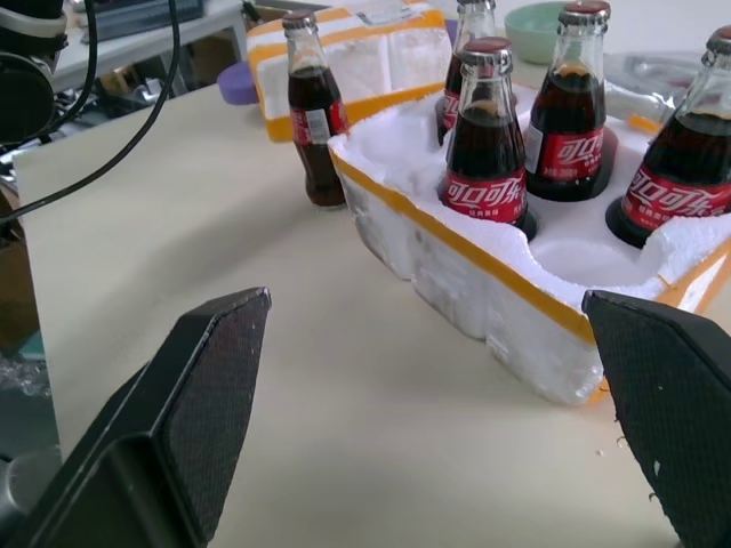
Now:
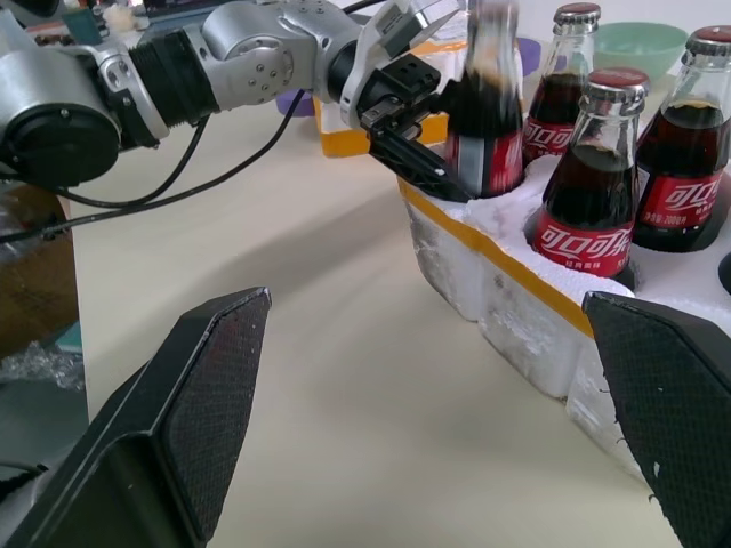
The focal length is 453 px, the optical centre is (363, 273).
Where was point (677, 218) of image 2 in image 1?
[570, 171]
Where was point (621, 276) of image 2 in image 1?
[523, 223]
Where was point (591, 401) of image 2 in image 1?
[500, 333]
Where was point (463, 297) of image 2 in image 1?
[394, 257]
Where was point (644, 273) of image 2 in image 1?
[544, 220]
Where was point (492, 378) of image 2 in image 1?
[423, 326]
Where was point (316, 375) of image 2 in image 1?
[265, 337]
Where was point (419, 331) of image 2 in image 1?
[359, 292]
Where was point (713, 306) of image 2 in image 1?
[598, 243]
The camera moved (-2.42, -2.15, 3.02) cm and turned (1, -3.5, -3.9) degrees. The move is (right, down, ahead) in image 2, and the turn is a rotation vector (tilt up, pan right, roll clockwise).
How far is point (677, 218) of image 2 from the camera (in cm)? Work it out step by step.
In image 1: (570, 171)
Lens distortion: small
Without the rotation = (570, 171) rotated by (-1, 3.5, 3.9) degrees = (610, 192)
Parallax in x = 610 - 677 = -67 px
Pixels from centre = 610 - 363 = 247 px
Depth = (focal length · move right - pixels from centre · move ahead) / parallax = (453 · (-2.42) - 247 · 3.02) / (-67) = (-1096.26 - 745.94) / (-67) = -1842.2 / (-67) = 27.5 cm
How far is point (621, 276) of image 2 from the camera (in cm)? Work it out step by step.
In image 1: (523, 223)
Lens distortion: small
Without the rotation = (523, 223) rotated by (-1, 3.5, 3.9) degrees = (557, 242)
Parallax in x = 557 - 621 = -64 px
Pixels from centre = 557 - 363 = 194 px
Depth = (focal length · move right - pixels from centre · move ahead) / parallax = (453 · (-2.42) - 194 · 3.02) / (-64) = (-1096.26 - 585.88) / (-64) = -1682.14 / (-64) = 26.3 cm
